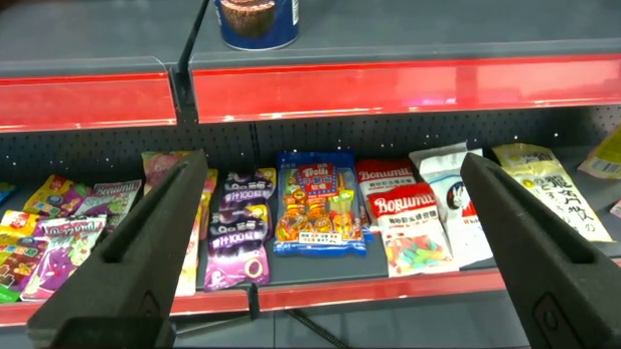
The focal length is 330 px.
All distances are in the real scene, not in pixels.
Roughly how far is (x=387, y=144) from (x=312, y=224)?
10.33 inches

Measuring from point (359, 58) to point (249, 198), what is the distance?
1.472ft

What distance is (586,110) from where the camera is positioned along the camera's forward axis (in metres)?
0.712

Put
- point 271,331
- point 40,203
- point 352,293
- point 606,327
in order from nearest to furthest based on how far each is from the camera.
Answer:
point 606,327 < point 352,293 < point 40,203 < point 271,331

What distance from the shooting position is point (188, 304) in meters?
0.544

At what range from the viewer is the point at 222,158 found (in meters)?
0.709

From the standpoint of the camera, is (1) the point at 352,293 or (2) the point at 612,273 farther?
(1) the point at 352,293

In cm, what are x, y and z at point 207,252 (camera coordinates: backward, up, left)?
(-57.6, -13.7, 18.0)

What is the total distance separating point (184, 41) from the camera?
27.6 centimetres

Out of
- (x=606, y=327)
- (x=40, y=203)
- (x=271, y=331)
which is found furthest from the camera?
(x=271, y=331)

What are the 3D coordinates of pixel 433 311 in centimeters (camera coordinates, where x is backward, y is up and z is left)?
(-90.1, -37.3, -33.1)

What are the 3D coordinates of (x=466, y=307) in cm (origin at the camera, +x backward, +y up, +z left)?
(-91.2, -36.6, -42.7)

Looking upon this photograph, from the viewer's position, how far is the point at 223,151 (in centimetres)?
69.8

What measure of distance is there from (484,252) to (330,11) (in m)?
0.490

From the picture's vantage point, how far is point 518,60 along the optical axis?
0.261 meters

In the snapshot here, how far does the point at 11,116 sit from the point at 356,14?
296mm

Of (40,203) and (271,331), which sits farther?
(271,331)

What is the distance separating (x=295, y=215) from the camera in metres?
0.601

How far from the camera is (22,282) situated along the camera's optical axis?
565 mm

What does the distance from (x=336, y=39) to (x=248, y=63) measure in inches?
3.00

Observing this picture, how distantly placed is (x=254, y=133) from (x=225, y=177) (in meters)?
0.113

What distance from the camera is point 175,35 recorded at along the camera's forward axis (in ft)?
0.935

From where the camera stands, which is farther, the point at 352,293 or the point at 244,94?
the point at 352,293
